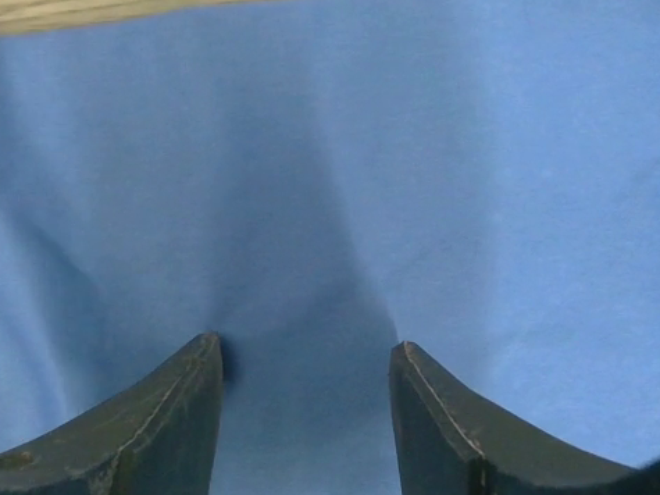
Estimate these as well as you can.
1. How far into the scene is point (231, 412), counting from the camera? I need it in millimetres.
I'd say 151 mm.
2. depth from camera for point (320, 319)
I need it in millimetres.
It's about 153 mm away.
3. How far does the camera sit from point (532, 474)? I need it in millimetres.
Looks like 64 mm.
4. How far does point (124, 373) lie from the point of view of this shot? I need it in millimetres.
Roughly 146 mm.
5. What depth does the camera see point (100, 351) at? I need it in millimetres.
Roughly 145 mm.
